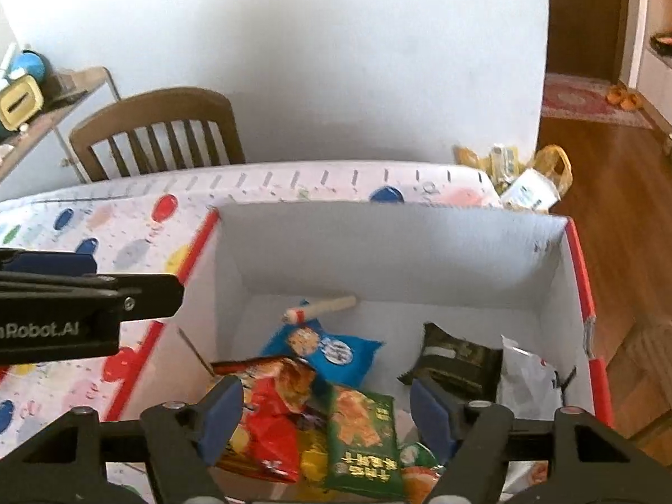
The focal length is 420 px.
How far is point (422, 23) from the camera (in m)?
0.888
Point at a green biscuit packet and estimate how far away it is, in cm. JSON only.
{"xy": [364, 457], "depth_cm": 23.0}
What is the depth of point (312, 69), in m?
1.034
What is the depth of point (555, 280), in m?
0.284
